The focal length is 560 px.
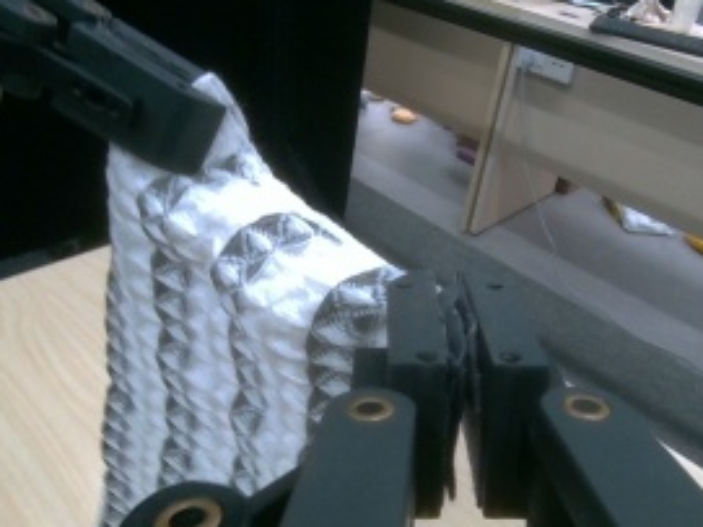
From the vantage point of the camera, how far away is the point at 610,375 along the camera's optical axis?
1.411 metres

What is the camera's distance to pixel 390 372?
7.8 cm

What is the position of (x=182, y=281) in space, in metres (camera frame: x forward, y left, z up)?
(0.152, 0.044, -0.005)

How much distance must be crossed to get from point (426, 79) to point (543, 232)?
0.667 meters

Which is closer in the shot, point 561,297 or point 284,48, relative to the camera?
point 284,48

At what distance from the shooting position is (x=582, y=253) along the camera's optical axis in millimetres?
1881

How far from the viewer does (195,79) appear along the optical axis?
155 millimetres

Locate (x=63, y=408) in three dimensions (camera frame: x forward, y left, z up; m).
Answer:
(0.453, 0.225, -0.114)

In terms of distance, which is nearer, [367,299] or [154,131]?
[367,299]

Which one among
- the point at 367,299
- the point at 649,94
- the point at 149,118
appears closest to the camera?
the point at 367,299

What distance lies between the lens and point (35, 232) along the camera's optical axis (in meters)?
1.171

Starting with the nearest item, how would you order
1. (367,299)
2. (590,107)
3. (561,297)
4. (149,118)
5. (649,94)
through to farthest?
(367,299) → (149,118) → (649,94) → (590,107) → (561,297)

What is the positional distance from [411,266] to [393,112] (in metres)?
1.278

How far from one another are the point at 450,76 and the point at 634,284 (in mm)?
889

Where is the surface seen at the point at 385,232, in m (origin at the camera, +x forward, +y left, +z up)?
(1.884, -0.116, 0.103)

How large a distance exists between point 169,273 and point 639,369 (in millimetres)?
1542

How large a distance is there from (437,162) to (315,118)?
95.8 centimetres

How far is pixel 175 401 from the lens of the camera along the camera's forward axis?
0.545 feet

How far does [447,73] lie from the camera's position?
177.4 centimetres

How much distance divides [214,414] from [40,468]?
0.325 m

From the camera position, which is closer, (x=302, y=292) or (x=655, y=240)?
(x=302, y=292)

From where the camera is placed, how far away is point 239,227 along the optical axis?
148mm

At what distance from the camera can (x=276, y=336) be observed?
0.416 ft
